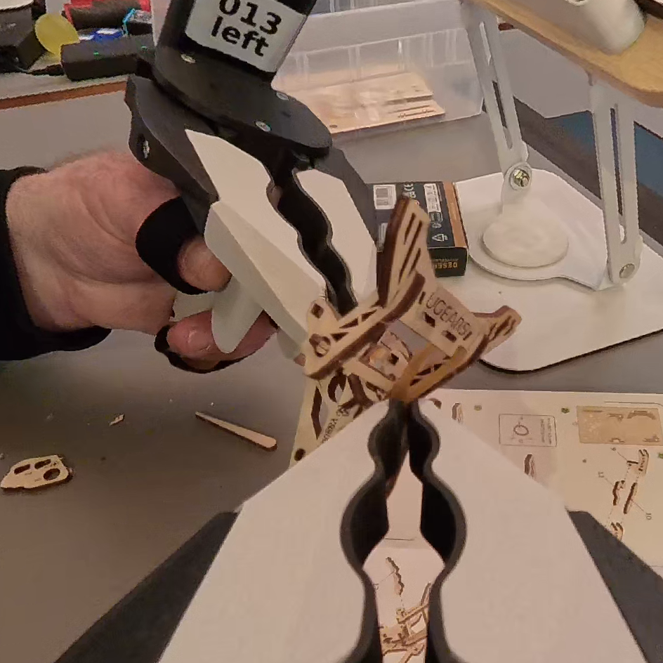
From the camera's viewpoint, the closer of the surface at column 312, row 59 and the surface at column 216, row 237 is the surface at column 216, row 237.
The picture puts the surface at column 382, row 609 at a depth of 22.0 centimetres.
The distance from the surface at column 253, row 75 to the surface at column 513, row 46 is 61.2 centimetres.
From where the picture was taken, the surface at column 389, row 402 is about 12.6 centimetres away.
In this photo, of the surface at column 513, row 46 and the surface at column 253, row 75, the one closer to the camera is the surface at column 253, row 75.
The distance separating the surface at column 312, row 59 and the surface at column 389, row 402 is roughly 48.1 centimetres.
